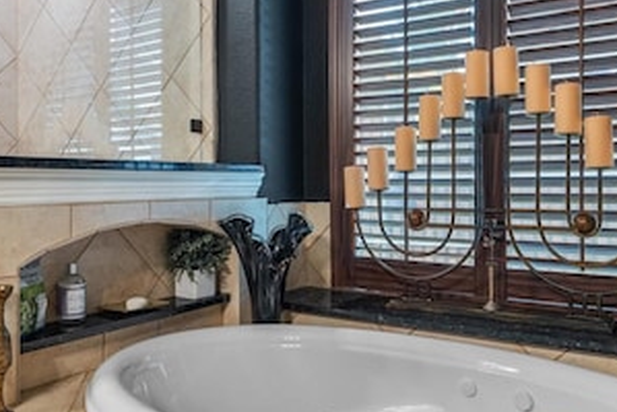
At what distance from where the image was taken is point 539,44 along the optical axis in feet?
6.44

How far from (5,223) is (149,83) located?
1.12 m

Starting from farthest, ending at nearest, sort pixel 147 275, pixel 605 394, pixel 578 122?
pixel 147 275 → pixel 578 122 → pixel 605 394

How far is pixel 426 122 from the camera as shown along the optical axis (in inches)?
80.0

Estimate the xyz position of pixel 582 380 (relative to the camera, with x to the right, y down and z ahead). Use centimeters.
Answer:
(64, 41, 151)

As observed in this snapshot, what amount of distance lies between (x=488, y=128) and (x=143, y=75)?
136 cm

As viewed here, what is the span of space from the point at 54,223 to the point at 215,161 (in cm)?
83

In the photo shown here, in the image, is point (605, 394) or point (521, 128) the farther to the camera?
point (521, 128)

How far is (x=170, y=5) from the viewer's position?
7.98 ft

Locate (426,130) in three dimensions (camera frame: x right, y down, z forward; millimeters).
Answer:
(378, -247, 2030)

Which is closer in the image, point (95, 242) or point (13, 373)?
point (13, 373)

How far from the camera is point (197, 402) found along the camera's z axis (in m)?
1.76

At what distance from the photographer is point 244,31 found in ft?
7.41

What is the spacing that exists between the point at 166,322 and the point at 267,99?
0.87m

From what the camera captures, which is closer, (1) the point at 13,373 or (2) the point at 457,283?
(1) the point at 13,373

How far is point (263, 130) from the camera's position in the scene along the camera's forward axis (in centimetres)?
228

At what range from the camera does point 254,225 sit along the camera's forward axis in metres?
2.26

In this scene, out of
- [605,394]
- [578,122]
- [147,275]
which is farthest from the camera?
[147,275]

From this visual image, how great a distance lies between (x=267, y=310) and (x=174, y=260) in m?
0.37

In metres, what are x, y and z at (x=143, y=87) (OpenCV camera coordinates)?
(-0.67, -0.48, 2.49)

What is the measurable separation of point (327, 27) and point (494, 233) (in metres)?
1.01

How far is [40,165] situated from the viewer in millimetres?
1544

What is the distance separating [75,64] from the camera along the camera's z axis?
8.82 ft
